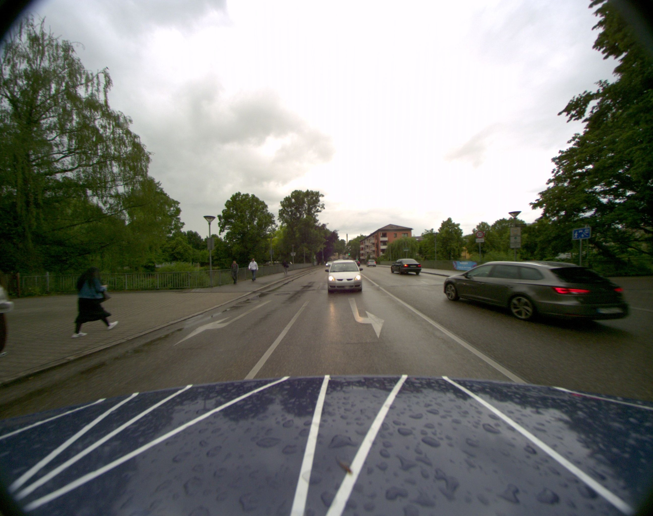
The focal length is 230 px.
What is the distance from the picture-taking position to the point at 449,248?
67493 millimetres

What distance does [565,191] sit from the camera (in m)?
17.9

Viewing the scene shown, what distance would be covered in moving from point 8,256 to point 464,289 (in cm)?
2655

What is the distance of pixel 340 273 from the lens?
11917 mm

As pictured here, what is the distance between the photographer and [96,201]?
19.8m

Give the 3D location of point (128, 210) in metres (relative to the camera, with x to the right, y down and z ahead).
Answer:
(-18.44, -4.61, 21.25)

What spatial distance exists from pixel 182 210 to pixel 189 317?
83967mm

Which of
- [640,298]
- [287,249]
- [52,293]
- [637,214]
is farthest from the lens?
[287,249]

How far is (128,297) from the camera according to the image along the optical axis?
1143cm

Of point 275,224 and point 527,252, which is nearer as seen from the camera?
point 527,252

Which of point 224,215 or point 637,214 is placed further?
point 224,215

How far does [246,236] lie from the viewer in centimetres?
6580

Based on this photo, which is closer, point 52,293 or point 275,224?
point 52,293

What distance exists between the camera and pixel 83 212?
20.2 metres

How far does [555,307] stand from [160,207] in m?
28.1

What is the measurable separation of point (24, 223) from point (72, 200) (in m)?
3.26

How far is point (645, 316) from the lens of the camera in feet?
13.1

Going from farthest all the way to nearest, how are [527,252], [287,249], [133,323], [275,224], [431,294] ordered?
[287,249], [275,224], [527,252], [431,294], [133,323]

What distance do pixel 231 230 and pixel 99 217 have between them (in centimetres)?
3890

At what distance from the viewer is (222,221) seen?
59765 millimetres

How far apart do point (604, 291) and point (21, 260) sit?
28.2 meters

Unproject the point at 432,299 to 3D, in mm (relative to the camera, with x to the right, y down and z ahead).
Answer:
(4151, 1528, 9077)

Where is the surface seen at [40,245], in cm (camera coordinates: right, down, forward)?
(-2139, -115, 1706)
